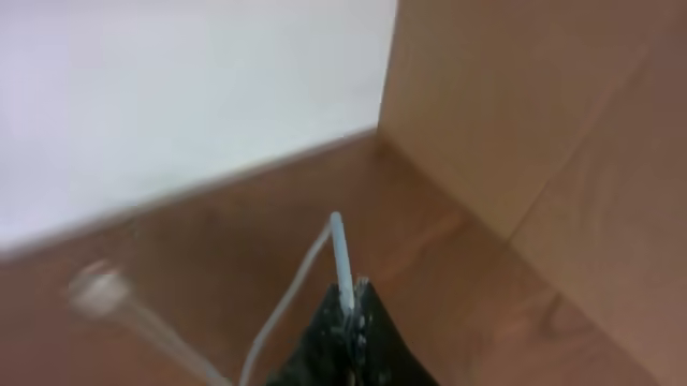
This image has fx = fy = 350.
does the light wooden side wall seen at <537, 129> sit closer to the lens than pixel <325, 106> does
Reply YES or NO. YES
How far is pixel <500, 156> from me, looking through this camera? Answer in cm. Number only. 61.0
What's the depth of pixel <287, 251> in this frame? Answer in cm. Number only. 61.2
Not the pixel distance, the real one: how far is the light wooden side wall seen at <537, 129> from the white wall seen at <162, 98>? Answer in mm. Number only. 588
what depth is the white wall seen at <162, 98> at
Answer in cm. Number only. 54.5
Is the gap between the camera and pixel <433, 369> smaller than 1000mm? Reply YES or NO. YES
